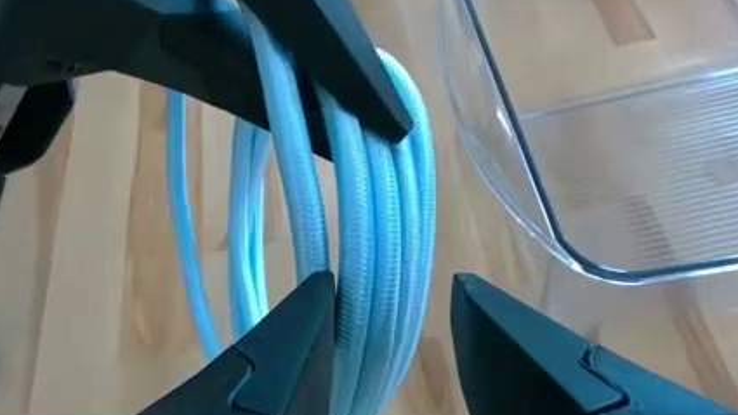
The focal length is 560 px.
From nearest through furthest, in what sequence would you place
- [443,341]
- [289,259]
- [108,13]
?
[108,13] < [443,341] < [289,259]

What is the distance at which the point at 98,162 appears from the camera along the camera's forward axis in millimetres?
335

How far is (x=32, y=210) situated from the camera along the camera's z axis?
0.324m

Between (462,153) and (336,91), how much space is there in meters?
0.192

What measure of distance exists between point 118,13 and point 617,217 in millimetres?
233

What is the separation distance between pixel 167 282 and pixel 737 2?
345mm

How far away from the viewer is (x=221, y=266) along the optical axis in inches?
11.29

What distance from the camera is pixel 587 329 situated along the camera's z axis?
0.802 feet

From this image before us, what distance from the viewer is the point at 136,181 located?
323 millimetres

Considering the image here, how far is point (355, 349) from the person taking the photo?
0.370 ft

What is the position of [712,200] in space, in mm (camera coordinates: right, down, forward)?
(158, -3, 265)

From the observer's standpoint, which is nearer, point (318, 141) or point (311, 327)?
point (311, 327)

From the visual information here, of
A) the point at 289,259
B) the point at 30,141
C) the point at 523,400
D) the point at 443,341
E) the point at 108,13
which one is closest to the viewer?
the point at 523,400

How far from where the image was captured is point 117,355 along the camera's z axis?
0.271 metres

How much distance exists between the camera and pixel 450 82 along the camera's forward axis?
32.3cm

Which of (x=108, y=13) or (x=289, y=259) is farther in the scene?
(x=289, y=259)

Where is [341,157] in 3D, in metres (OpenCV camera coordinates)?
(-0.006, -0.010, 0.114)

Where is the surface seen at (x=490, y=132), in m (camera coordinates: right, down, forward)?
(0.064, -0.039, 0.303)

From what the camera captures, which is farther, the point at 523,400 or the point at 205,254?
the point at 205,254

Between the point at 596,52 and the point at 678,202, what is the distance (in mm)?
99

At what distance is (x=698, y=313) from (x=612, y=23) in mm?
173

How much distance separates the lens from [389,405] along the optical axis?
241 mm

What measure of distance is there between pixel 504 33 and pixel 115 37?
0.268 metres
